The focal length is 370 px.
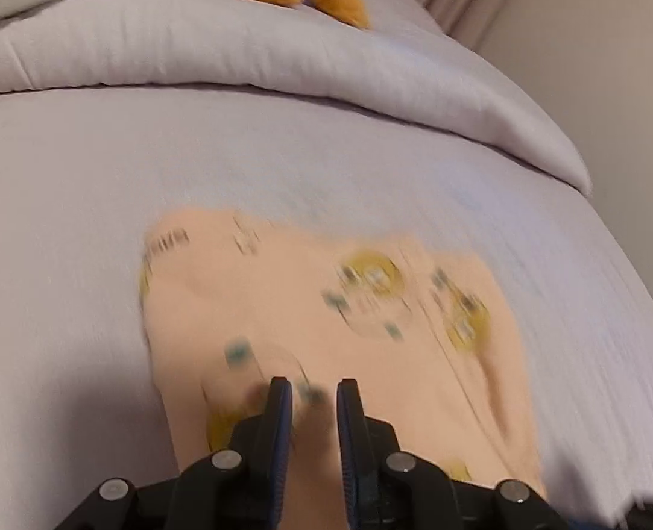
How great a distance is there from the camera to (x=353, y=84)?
0.361 meters

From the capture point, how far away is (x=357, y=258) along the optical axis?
0.220m

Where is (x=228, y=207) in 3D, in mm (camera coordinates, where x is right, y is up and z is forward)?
(-59, 36, 218)

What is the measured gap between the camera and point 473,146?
18.96 inches

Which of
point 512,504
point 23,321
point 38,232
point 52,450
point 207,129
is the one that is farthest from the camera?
point 207,129

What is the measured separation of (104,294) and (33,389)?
0.188 ft

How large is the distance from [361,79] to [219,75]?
150mm

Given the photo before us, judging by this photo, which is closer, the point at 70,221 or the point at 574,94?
the point at 70,221

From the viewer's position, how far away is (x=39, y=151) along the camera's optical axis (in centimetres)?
18.5

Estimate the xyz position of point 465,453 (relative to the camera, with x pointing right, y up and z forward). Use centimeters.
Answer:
(7.5, -9.9, 16.9)

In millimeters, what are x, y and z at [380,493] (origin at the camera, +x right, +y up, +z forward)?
(12, -49, 69)

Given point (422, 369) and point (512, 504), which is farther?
point (422, 369)

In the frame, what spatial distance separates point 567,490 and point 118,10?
1.665 feet

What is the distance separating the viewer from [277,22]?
12.13 inches

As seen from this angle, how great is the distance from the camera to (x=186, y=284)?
0.555 ft

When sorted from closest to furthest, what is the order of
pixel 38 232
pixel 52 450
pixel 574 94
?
pixel 52 450 → pixel 38 232 → pixel 574 94

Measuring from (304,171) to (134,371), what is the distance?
0.185m

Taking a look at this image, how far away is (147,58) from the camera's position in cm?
25.8

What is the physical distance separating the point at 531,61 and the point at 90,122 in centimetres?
133.9

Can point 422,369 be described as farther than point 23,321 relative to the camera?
Yes

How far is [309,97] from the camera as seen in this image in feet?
1.196

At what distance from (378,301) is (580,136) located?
117.5cm

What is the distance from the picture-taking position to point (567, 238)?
1.437 ft
